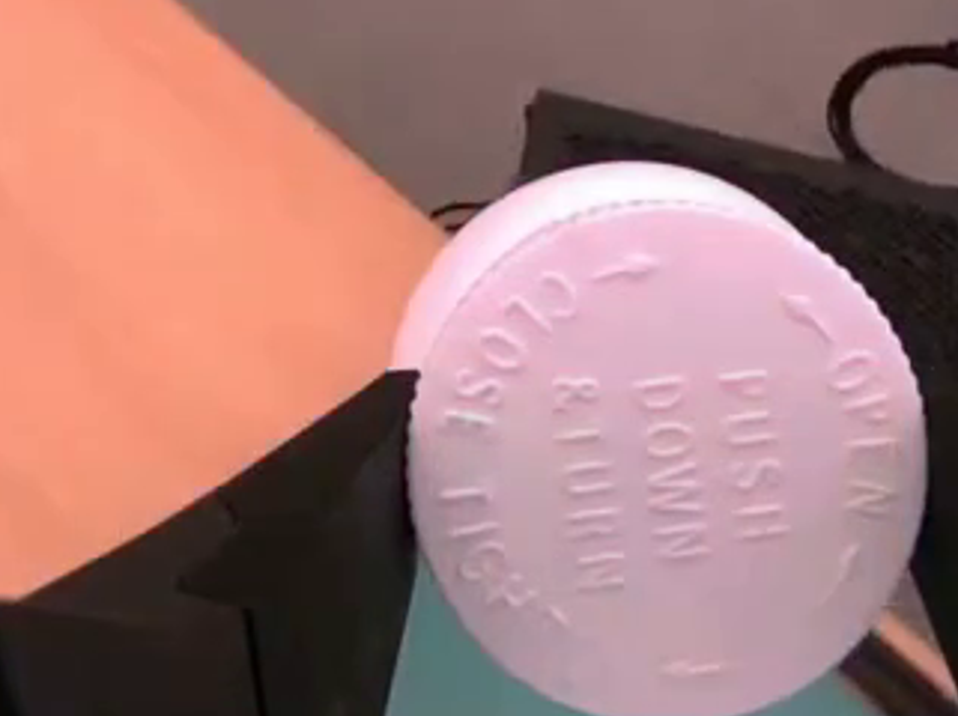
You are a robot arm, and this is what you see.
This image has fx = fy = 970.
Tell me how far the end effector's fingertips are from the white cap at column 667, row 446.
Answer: 1.3 cm
